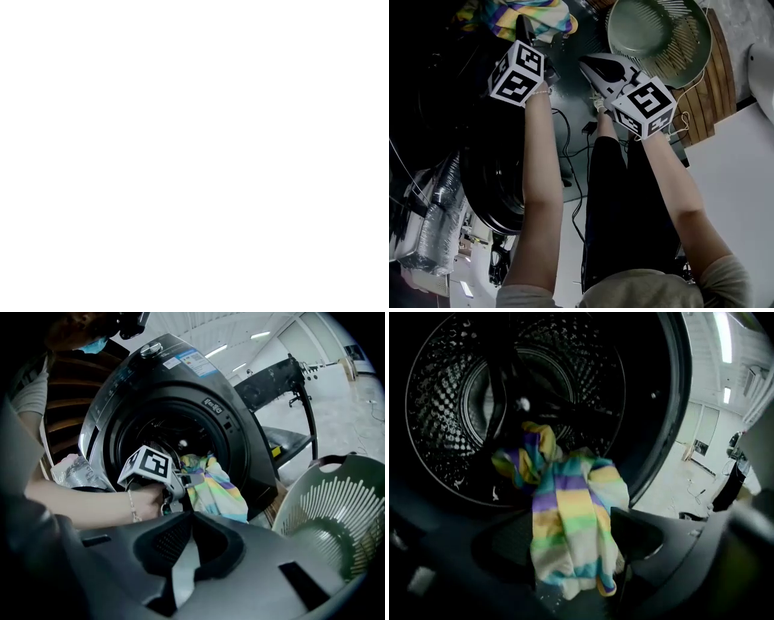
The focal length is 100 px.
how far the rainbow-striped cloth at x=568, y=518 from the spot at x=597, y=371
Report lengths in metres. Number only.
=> 0.395
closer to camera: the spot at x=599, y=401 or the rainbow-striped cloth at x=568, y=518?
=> rainbow-striped cloth at x=568, y=518
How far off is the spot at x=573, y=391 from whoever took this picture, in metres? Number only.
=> 0.402
